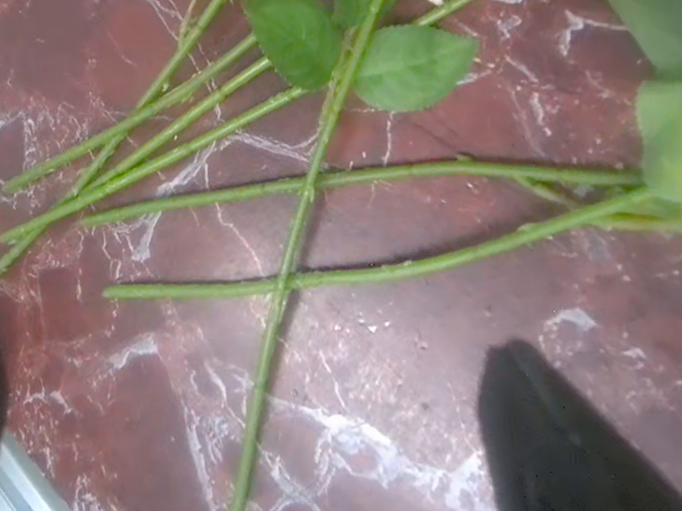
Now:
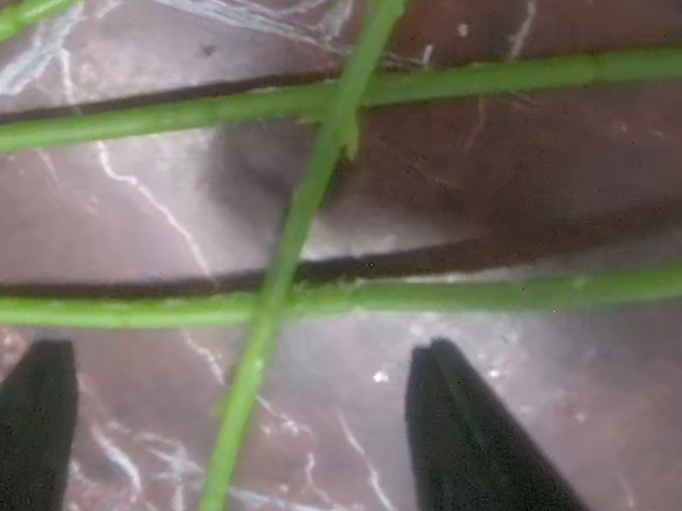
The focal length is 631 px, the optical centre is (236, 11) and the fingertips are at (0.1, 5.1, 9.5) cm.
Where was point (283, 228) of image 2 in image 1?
[289, 243]
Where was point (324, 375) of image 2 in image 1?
[310, 325]
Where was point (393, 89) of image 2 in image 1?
[331, 178]
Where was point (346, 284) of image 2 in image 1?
[319, 273]
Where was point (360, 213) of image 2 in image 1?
[326, 241]
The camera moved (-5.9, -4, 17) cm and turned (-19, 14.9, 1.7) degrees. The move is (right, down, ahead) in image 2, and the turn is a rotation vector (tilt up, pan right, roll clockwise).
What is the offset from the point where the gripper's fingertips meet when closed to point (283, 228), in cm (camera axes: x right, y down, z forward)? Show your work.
In image 1: (289, 243)
Lens distortion: small, but non-square pixels can throw off triangulation
Estimated depth ≈ 13.0 cm
Right of the camera ≈ 1.0 cm
Down from the camera ≈ 4.2 cm
From the fingertips = (right, down, depth) - fingertips = (1.0, 4.2, 13.0) - (0.1, 5.1, 9.5) = (0.9, -0.9, 3.5) cm
Would closing now pinch that exact spot? no
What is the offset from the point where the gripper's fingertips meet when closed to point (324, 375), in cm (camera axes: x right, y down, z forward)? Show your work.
In image 1: (310, 325)
Lens distortion: small
Without the rotation = (310, 325) rotated by (19, -14.9, -1.7) degrees = (150, 93)
Disparity in y = 93 - 375 = -282 px
Pixels from centre = 93 - 11 = 82 px
Depth = (focal length * move down - pixels from centre * move ahead) / disparity = (631 * (-4) - 82 * 17) / (-282) = (-2524 - 1394) / (-282) = -3918 / (-282) = 13.9 cm
Right of the camera ≈ 1.9 cm
Down from the camera ≈ 7.5 cm
From the fingertips = (right, down, depth) - fingertips = (1.9, 7.5, 13.9) - (0.1, 5.1, 9.5) = (1.8, 2.4, 4.4) cm
Would closing now pinch that exact spot? no
